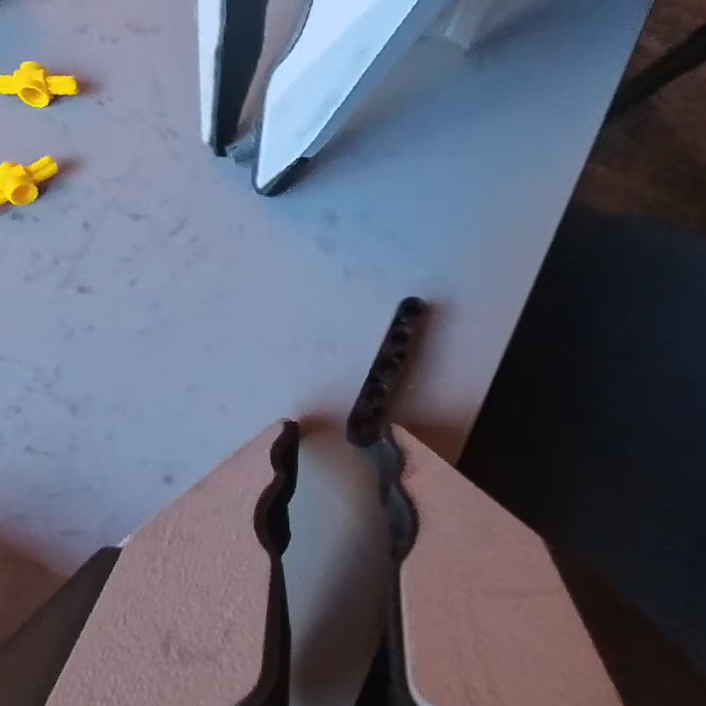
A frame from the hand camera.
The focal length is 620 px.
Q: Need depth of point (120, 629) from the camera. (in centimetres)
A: 7 centimetres
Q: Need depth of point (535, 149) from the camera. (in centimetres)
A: 19 centimetres
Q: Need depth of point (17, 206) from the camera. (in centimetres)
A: 18 centimetres
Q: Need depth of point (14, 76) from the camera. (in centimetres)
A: 19 centimetres
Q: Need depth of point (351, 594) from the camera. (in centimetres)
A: 14 centimetres
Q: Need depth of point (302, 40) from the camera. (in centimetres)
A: 15 centimetres
